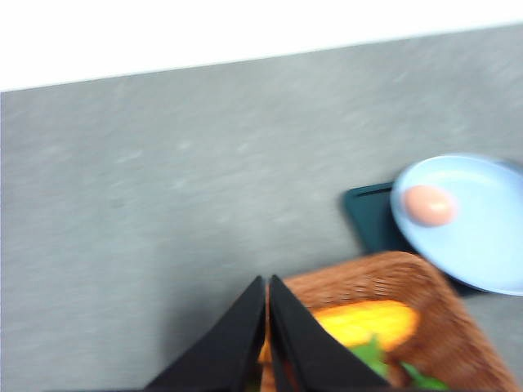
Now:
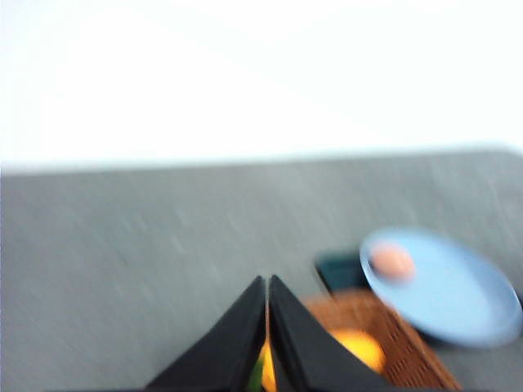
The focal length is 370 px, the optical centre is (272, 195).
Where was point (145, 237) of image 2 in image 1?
[141, 173]
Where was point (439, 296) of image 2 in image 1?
[483, 238]
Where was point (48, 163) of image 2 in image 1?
[22, 76]
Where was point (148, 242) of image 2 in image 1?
[144, 180]
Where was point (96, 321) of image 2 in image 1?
[93, 284]
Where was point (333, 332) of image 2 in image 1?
[359, 302]
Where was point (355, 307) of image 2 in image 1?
[386, 272]
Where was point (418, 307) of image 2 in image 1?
[458, 255]
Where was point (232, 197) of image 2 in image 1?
[240, 112]
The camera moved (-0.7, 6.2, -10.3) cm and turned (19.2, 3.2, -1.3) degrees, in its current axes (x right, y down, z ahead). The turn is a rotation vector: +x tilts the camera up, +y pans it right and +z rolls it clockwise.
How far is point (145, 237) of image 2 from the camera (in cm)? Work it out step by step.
In image 1: (141, 173)
Lens distortion: small
Without the rotation = (141, 173) rotated by (-19.2, -3.2, 1.3) degrees = (111, 297)
Parallax in y = 297 − 237 = 60 px
Pixels from centre = 297 − 195 = 102 px
Depth = (focal length × move down − pixels from centre × move ahead) ÷ parallax = (370 × 6.2 − 102 × (-10.3)) ÷ 60 = (2294 − (-1050.6)) ÷ 60 = 3344.6 ÷ 60 = 55.7 cm
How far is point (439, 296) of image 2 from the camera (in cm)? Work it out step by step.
In image 1: (483, 238)
Lens distortion: small
Without the rotation = (483, 238) rotated by (-19.2, -3.2, 1.3) degrees = (474, 376)
Parallax in y = 376 − 296 = 80 px
Pixels from centre = 376 − 195 = 181 px
Depth = (focal length × move down − pixels from centre × move ahead) ÷ parallax = (370 × 6.2 − 181 × (-10.3)) ÷ 80 = (2294 − (-1864.3)) ÷ 80 = 4158.3 ÷ 80 = 52.0 cm
